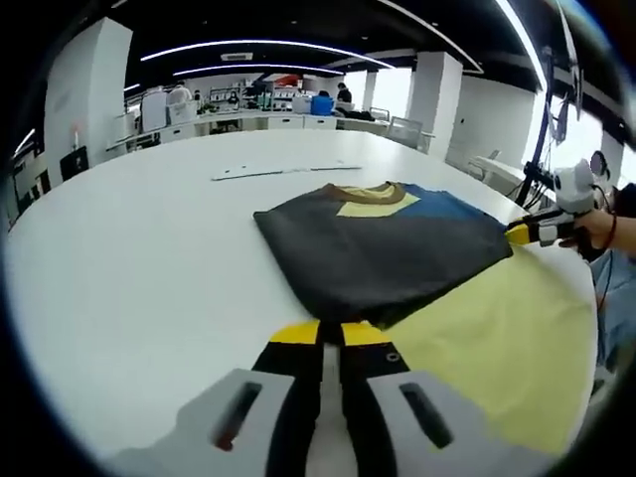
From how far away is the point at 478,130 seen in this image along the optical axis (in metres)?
3.47

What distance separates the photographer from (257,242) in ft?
0.62

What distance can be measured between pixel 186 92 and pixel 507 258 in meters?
4.60

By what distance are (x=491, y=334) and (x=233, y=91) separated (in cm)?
705.4

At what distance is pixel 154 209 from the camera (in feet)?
0.72

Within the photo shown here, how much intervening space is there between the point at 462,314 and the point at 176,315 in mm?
216

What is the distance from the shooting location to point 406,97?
4.27 m

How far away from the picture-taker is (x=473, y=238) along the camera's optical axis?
0.23 metres

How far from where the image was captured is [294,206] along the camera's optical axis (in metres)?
0.25

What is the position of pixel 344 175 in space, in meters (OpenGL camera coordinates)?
(0.031, 0.108, -0.373)

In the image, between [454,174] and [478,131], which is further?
[478,131]

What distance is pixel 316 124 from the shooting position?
217.7 cm

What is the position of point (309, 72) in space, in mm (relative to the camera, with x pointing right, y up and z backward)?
(-596, 5383, -5417)

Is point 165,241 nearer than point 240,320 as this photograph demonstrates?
No

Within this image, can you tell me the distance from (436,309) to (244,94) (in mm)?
6758

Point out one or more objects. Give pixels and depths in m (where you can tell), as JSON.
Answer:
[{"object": "white table", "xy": [129, 258]}, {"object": "wide yellow cloth", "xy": [497, 338]}, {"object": "dark grey panel", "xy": [388, 253], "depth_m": 0.184}, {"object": "thin white strip", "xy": [283, 170], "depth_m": 0.359}]

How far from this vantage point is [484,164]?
1615mm

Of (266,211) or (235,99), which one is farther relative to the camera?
(235,99)
